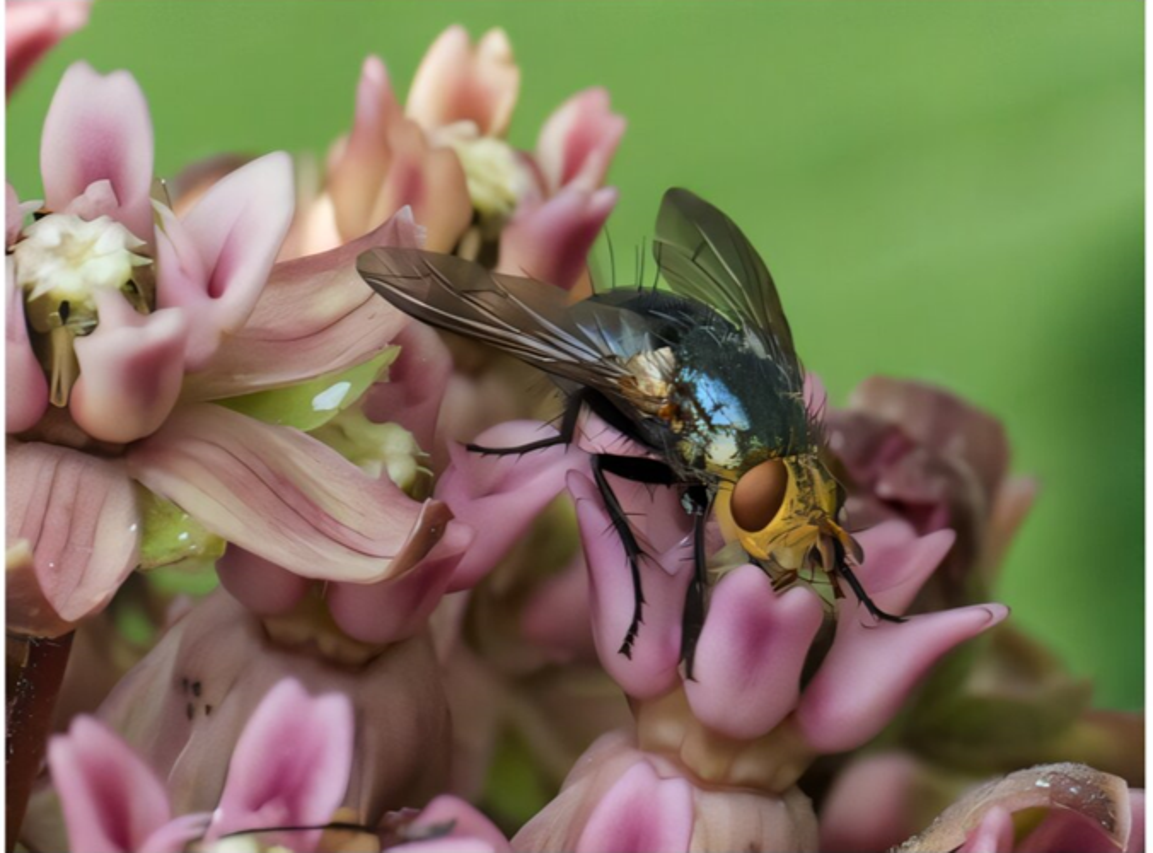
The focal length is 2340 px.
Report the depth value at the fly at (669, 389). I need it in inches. 2.3
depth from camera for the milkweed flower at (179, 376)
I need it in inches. 2.2
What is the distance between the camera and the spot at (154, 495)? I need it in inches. 2.2
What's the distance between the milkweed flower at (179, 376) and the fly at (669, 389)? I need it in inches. 0.5
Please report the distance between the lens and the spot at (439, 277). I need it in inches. 2.2
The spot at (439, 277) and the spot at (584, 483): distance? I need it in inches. 0.3
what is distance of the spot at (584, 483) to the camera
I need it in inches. 2.3
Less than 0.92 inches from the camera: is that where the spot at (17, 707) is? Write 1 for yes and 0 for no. 0
